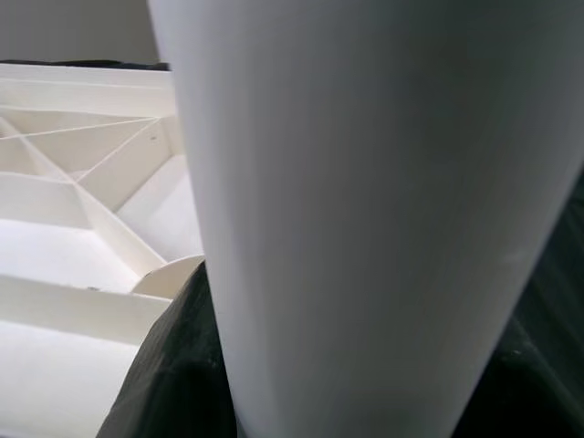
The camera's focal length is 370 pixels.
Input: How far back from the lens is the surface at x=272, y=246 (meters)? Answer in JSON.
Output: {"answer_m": 0.051}
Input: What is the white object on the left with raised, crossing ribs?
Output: It looks like a molded plastic panel or tray with ribs dividing it into sections.
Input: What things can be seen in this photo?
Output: A smooth pale tapered object, dark gripper parts on either side of it, and a white ribbed plastic piece are in view.
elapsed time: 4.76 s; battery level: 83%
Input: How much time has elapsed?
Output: 4.76 s
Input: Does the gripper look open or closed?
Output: Open, around the pale object
